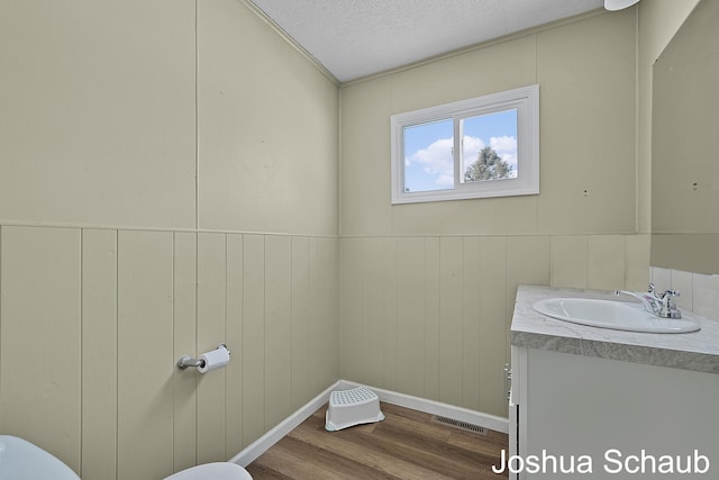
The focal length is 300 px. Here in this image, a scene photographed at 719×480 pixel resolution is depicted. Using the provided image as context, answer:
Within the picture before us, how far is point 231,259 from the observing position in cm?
154

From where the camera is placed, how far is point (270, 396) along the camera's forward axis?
1777 millimetres

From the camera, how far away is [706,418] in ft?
2.48

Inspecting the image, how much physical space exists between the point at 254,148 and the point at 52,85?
825 millimetres

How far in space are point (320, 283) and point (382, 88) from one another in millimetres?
1547

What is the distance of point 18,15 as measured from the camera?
2.86 ft

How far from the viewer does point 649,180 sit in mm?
1484

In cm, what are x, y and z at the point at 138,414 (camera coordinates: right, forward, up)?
(-84, 116, -66)

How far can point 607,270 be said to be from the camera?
5.41ft

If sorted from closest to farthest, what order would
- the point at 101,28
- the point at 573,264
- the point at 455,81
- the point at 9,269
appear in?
the point at 9,269, the point at 101,28, the point at 573,264, the point at 455,81

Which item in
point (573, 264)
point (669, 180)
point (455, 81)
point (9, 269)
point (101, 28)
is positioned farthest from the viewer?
point (455, 81)

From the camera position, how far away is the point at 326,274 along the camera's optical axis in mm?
2297

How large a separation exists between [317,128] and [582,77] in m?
1.66

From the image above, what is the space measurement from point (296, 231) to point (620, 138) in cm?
193

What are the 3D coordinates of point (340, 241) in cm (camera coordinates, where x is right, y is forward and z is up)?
(-15, 248, -1)

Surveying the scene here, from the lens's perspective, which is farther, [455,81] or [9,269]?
[455,81]

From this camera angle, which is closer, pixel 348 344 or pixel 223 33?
pixel 223 33

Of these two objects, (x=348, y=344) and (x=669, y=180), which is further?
(x=348, y=344)

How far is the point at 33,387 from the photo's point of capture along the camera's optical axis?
2.95 ft

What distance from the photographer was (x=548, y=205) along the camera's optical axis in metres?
1.80

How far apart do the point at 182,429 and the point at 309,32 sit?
222 cm

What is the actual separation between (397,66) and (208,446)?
2562 millimetres

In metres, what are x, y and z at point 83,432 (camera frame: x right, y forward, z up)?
(-0.91, 1.00, -0.64)
